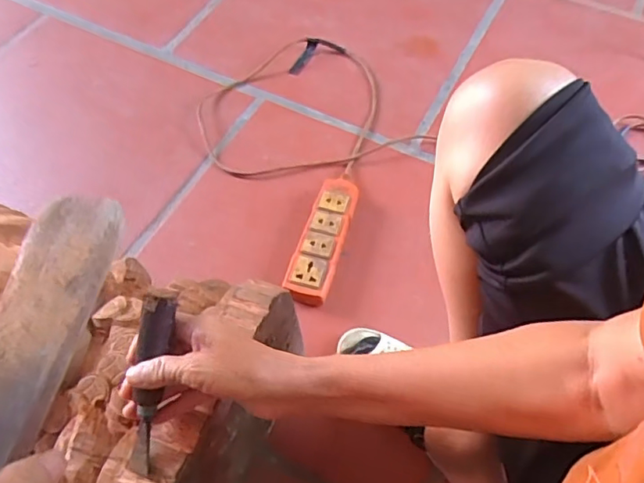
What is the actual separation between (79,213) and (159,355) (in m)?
0.123

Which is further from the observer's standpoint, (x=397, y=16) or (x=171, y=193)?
(x=397, y=16)

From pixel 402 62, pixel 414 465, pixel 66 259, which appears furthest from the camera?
pixel 402 62

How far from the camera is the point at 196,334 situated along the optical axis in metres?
0.412

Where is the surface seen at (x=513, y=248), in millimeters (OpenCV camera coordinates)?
(134, 5, 375)

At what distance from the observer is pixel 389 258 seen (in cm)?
79.1

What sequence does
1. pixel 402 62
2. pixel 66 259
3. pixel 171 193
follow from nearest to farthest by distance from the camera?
1. pixel 66 259
2. pixel 171 193
3. pixel 402 62

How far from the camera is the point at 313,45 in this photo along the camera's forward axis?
101.7 centimetres

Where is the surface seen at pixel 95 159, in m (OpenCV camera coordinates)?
(-0.383, -0.140, 0.906)

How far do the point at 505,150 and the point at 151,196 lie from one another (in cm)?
66.2

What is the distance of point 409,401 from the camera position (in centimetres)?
37.9

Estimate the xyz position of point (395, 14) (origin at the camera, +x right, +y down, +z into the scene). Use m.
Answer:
(0.150, -0.467, 1.099)

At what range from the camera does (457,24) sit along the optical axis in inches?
41.84

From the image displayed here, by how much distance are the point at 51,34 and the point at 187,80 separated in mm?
305

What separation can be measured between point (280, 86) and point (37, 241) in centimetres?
70.5

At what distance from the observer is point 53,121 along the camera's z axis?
0.926 meters

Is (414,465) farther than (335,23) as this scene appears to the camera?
No

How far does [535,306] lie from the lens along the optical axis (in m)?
0.389

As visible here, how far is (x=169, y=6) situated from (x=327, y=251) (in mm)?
739

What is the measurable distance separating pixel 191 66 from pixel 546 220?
32.44 inches

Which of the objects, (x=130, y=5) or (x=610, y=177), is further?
(x=130, y=5)

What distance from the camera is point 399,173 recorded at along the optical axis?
85.5 centimetres

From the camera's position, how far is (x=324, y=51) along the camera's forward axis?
3.318ft
